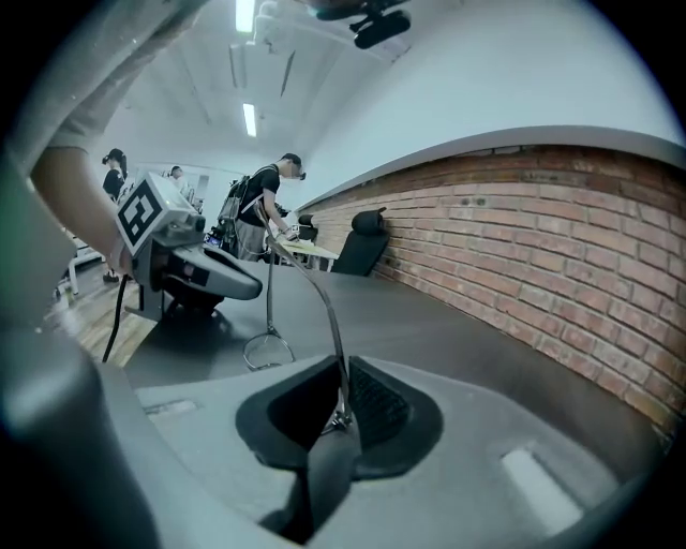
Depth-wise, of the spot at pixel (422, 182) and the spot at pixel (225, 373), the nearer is the spot at pixel (225, 373).
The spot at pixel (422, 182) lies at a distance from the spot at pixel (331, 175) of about 133.8 cm.
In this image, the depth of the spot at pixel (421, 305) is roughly 51.7 cm.
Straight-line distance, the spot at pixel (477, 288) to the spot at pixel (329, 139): 282.2 cm.
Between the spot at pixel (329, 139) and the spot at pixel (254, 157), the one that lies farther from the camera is the spot at pixel (254, 157).
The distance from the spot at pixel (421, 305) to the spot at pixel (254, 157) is 497.3 cm.
